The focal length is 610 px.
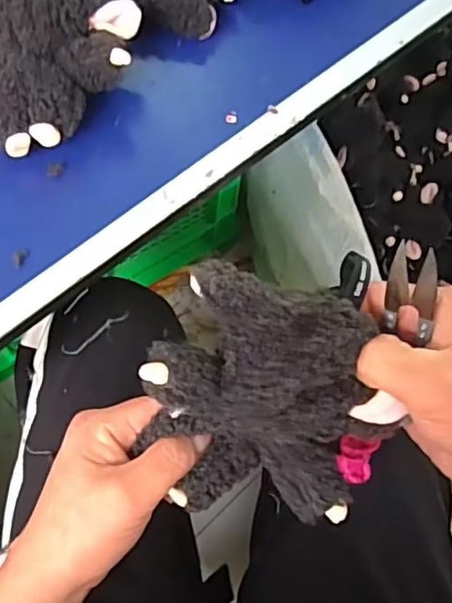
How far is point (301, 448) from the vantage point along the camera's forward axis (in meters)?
0.302

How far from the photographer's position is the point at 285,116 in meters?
0.445

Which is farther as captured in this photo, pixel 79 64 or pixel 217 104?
pixel 217 104

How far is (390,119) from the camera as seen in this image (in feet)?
3.259

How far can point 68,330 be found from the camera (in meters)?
0.444

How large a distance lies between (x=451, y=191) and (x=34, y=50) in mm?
739

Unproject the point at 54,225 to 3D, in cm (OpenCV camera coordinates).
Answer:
(-11.5, -5.0, 39.9)

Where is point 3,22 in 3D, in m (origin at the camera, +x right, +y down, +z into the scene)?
(-0.144, -0.179, 0.393)

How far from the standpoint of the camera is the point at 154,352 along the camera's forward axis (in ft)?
0.953

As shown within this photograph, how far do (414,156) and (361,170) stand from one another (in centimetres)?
13.3

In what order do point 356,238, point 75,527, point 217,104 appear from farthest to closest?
point 356,238, point 217,104, point 75,527

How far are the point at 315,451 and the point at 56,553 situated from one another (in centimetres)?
13.8

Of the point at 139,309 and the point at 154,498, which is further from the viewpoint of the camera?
the point at 139,309

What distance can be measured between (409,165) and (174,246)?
383 millimetres

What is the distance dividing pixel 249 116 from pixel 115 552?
0.303 metres

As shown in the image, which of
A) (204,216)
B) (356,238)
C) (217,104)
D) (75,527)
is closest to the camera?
(75,527)

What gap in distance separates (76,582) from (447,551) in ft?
0.906

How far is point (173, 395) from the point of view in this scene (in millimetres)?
287

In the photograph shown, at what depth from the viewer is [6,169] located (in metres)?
0.406

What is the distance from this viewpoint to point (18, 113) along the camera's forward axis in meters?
0.390

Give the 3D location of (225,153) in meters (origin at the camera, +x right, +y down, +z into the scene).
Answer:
(-0.002, -0.102, 0.431)

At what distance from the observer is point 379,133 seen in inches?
35.81

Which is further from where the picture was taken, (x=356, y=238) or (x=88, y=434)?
(x=356, y=238)
